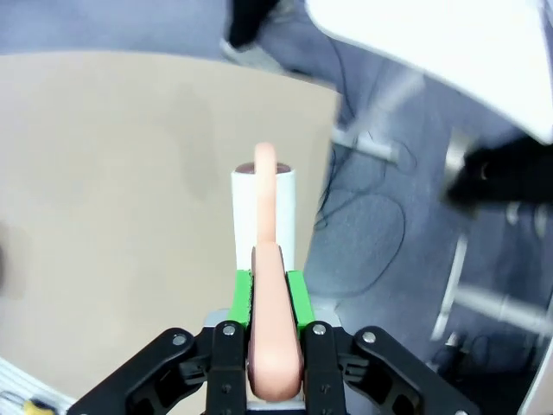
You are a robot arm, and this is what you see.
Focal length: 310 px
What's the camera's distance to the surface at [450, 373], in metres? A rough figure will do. 1.37 metres.
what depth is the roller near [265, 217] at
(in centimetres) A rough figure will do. 19 centimetres.
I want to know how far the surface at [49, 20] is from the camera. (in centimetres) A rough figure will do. 127 centimetres.
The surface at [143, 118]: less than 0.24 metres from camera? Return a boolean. False
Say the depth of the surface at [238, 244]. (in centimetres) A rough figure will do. 22 centimetres.
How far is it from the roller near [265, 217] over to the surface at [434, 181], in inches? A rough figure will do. 59 inches.
